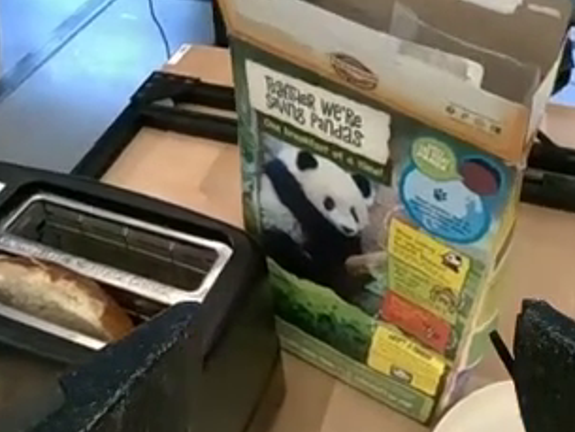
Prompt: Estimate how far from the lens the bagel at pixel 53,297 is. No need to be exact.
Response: The depth is 32 cm.

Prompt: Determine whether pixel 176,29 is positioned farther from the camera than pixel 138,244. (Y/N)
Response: Y.

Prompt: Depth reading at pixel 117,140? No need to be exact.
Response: 65 cm from the camera.

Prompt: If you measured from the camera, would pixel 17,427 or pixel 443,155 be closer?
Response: Pixel 17,427, I think.

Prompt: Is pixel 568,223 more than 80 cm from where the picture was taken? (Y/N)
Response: N.

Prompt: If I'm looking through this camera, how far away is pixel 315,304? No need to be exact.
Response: 40 cm from the camera.

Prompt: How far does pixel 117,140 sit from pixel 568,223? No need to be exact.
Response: They're about 46 cm apart.

